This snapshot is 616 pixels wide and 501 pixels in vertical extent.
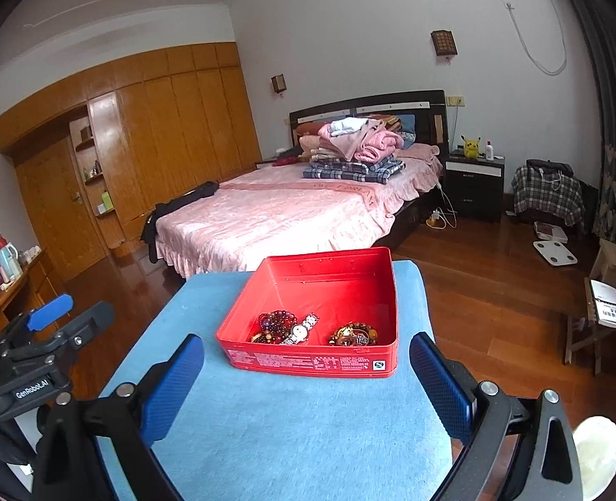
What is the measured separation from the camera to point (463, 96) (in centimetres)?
158.5

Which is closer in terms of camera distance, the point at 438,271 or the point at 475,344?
the point at 475,344

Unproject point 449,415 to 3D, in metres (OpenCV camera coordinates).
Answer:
(0.049, 0.056, 0.065)

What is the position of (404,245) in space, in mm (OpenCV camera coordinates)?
(621, -35, 1571)

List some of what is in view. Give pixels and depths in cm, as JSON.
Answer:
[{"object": "wristwatch", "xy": [302, 332], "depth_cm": 38.5}, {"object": "blue tabletop", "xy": [290, 428], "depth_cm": 25.3}, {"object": "pink bed", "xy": [290, 216], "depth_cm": 106.5}, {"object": "open red tin", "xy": [306, 360], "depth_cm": 30.1}]

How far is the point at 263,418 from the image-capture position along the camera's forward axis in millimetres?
270

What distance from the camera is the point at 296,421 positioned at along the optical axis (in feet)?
0.859

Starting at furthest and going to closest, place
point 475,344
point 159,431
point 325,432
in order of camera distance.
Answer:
point 475,344 → point 325,432 → point 159,431

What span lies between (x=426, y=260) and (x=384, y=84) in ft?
5.900

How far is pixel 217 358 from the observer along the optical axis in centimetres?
37.6

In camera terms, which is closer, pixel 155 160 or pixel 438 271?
pixel 438 271

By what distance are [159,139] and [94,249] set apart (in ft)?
5.655

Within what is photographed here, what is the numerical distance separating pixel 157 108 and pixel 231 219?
2.622 meters

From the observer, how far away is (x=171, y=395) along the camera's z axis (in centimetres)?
7.4

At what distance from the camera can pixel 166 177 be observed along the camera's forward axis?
9.310 feet

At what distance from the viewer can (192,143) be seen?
2.980 m

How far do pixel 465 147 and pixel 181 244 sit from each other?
6.687 feet

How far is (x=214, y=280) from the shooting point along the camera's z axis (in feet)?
2.008
